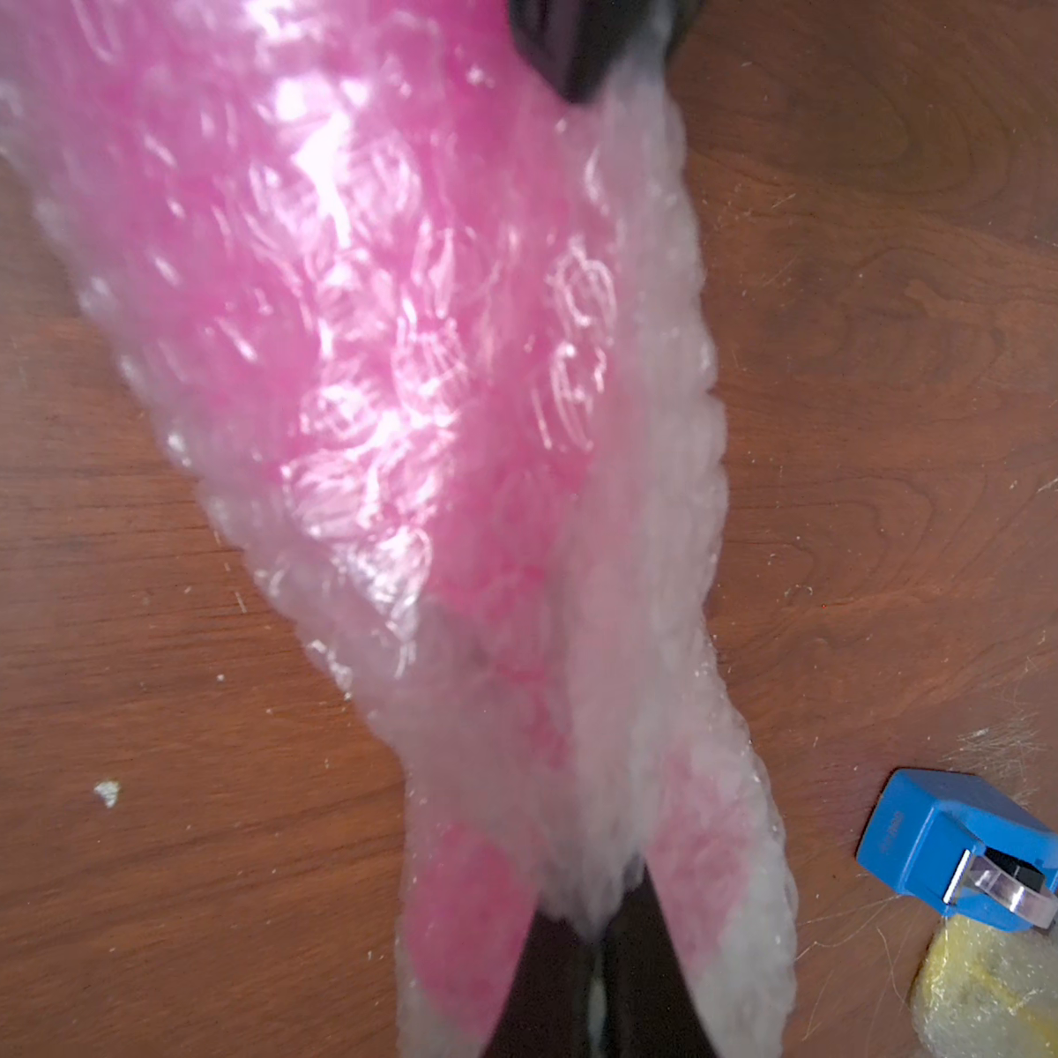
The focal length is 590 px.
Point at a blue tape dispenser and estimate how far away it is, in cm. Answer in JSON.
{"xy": [955, 843], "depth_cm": 27.8}
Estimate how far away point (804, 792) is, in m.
0.260
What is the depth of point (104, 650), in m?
0.126
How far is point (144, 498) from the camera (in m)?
0.122
